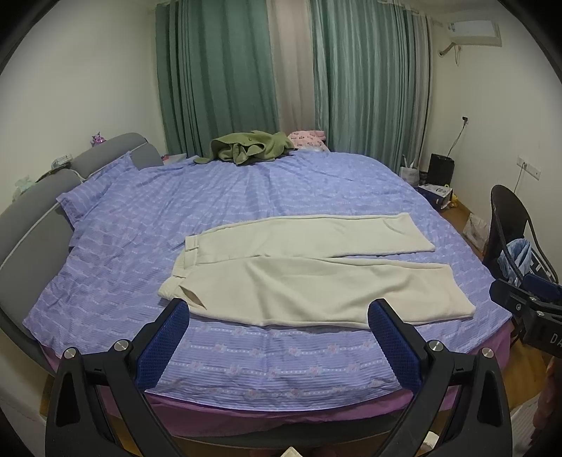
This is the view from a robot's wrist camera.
What's the camera depth reading for the spot at (256, 200)?
(A) 37 inches (B) 21 inches
Answer: (A) 37 inches
What's the camera depth reading for the spot at (342, 136)?
(A) 85 inches (B) 46 inches
Answer: (A) 85 inches
What's the camera depth reading for the spot at (247, 399)?
(A) 10 inches (B) 14 inches (C) 7 inches
Answer: (B) 14 inches
What's the camera depth reading for the spot at (423, 281)?
(A) 47 inches (B) 21 inches (C) 104 inches
Answer: (B) 21 inches
What's the camera depth reading for the spot at (233, 79)?
(A) 73 inches (B) 37 inches
Answer: (A) 73 inches
What's the camera depth reading for the spot at (397, 204)?
(A) 167 inches (B) 37 inches (C) 18 inches (D) 79 inches
Answer: (B) 37 inches
Give me the depth of the spot at (310, 293).
(A) 21 inches (B) 39 inches
Answer: (A) 21 inches
